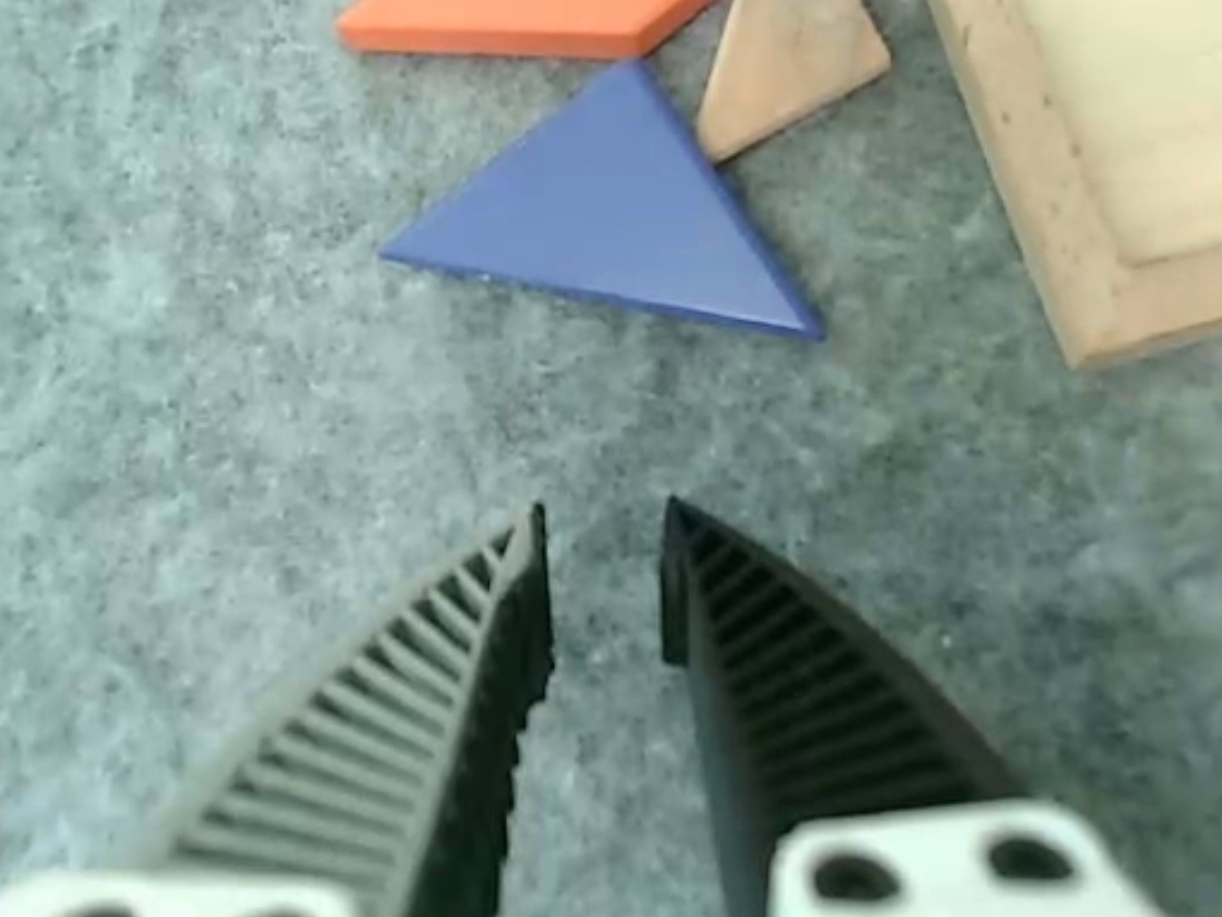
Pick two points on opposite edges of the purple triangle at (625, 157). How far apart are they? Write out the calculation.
True size ≈ 3.4 cm
Edge pixels: (600, 300), (642, 64)
Size in the image = √((642 - 600)² + (300 - 64)²) = 240 px
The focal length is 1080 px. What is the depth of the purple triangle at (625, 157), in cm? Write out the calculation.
Distance from the camera = focal length × true size / size in the image = 1080 × 3.4 / 240 = 15.3 cm
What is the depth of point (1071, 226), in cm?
14.7
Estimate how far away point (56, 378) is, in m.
0.175
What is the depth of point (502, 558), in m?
0.117
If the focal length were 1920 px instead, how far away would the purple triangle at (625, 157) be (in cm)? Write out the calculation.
Distance from the camera = focal length × true size / size in the image = 1920 × 3.4 / 240 = 27.2 cm
